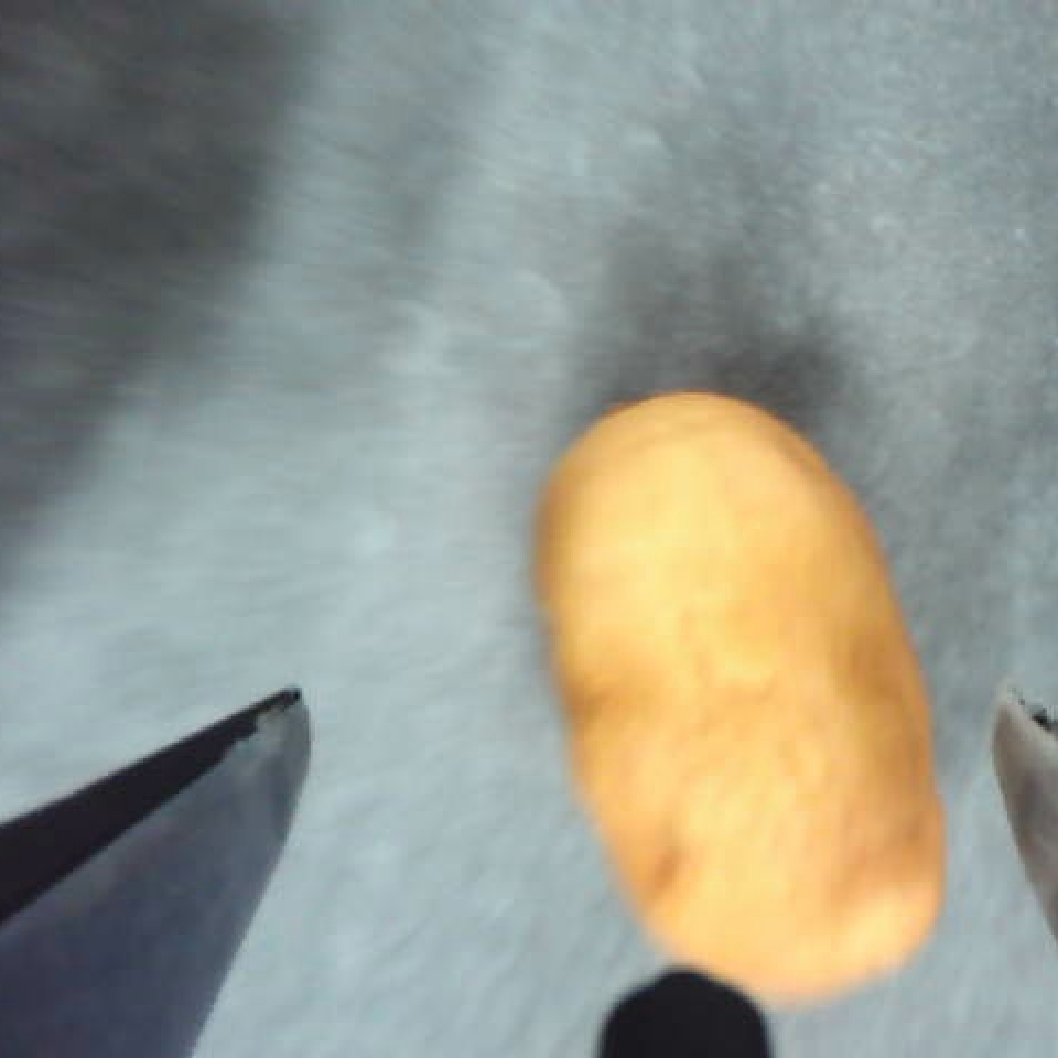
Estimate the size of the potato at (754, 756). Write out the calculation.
Physical size ≈ 9.3 cm
Edges: (676, 393), (808, 1001)
Apparent size = √((808 - 676)² + (1001 - 393)²) = 622 px
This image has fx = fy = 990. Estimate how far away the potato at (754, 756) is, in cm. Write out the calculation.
Distance = focal length × physical size / apparent size = 990 × 9.3 / 622 = 14.8 cm
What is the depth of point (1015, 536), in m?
0.191
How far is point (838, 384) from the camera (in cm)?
19.1
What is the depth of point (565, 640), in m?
0.148
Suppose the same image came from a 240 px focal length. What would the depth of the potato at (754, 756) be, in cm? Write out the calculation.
Distance = focal length × physical size / apparent size = 240 × 9.3 / 622 = 3.6 cm
